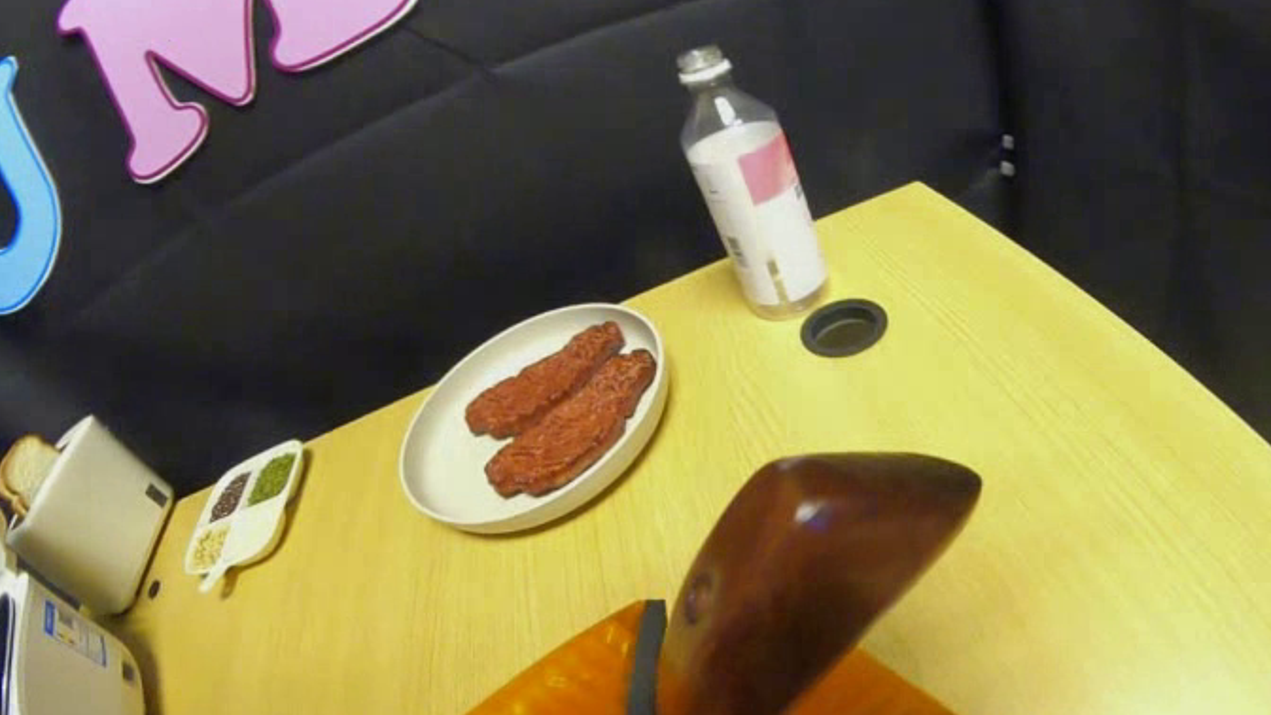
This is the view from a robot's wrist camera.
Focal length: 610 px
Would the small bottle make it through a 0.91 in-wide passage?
No.
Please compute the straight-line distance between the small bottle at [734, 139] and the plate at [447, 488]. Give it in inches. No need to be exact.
It comes to 12 in.
